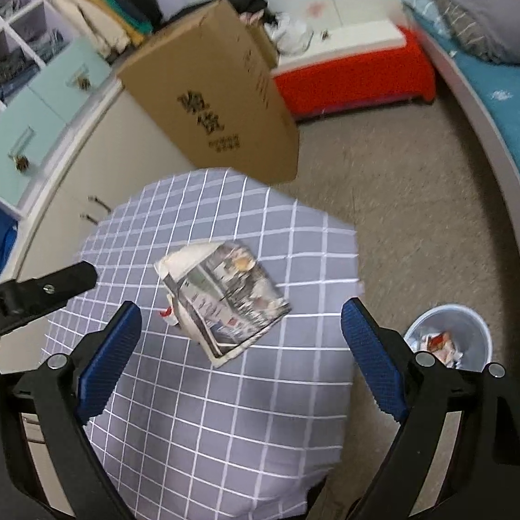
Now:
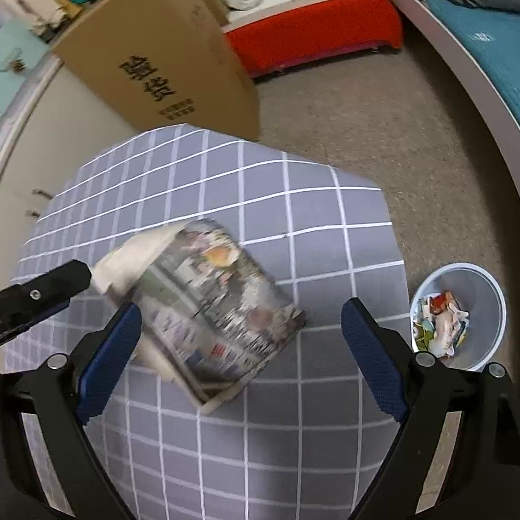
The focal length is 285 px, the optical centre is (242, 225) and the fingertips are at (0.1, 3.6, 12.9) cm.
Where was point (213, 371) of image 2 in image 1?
[227, 335]
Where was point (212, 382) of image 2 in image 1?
[225, 342]
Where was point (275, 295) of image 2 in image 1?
[272, 291]
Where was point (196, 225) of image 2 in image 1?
[230, 243]
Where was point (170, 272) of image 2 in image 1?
[210, 270]
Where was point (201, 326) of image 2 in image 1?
[224, 306]
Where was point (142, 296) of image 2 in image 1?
[188, 284]
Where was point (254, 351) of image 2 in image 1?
[254, 323]
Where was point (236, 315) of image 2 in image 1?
[247, 300]
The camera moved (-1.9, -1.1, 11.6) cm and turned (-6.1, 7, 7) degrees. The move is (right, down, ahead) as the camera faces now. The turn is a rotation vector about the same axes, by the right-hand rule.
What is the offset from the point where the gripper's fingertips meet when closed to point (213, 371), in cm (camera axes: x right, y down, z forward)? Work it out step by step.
In image 1: (227, 335)
Lens distortion: too large to triangulate
Depth: about 17.1 cm
Right of the camera: about -2.0 cm
Down from the camera: about 9.7 cm
From the fingertips = (right, down, depth) - fingertips = (-2.0, 9.7, 17.1) - (0.1, 3.6, 12.9) = (-2.1, 6.1, 4.2) cm
Would closing now pinch that exact spot? no
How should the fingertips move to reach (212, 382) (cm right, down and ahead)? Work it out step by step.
In image 1: (225, 342)
Lens distortion: too large to triangulate
Depth: about 17.1 cm
Right of the camera: about -2.0 cm
Down from the camera: about 10.6 cm
From the fingertips = (right, down, depth) - fingertips = (-2.0, 10.6, 17.1) - (0.1, 3.6, 12.9) = (-2.1, 7.0, 4.2) cm
Would closing now pinch that exact spot? no
